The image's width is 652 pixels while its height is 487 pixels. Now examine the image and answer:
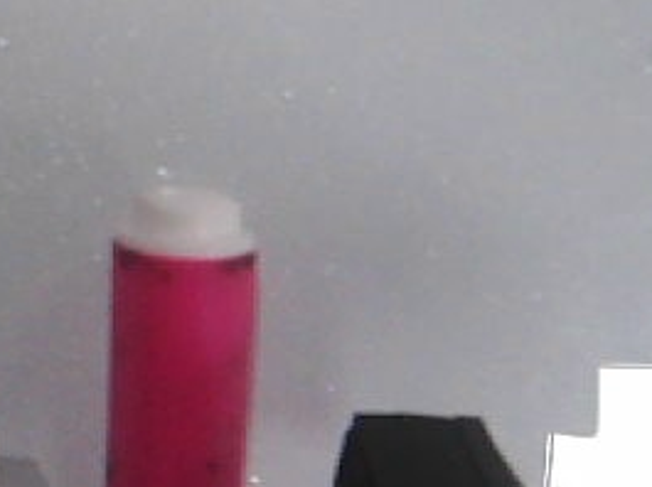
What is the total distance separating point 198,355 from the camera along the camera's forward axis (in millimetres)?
128

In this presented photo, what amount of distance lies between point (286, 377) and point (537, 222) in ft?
0.110

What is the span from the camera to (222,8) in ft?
0.439

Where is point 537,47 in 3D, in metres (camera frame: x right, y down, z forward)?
(0.023, -0.022, 0.139)

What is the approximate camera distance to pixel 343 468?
0.378 feet

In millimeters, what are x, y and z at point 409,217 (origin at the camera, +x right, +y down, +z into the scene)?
(9, -3, 140)

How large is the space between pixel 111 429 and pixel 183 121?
35 mm

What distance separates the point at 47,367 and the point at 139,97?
3.3 cm

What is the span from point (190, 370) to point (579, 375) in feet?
0.152

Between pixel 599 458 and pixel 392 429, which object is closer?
pixel 392 429

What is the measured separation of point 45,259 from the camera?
135 mm

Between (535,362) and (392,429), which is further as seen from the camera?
(535,362)

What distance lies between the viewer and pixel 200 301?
0.126 metres

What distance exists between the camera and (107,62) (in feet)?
0.437

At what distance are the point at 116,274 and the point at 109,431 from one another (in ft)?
0.060

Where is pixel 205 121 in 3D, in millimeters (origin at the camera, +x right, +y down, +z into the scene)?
(-14, -14, 135)

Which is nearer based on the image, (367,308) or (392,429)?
(392,429)

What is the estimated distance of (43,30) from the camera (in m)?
0.132

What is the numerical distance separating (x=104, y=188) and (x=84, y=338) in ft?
0.058

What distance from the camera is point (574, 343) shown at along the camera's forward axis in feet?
0.473

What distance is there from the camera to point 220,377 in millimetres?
129
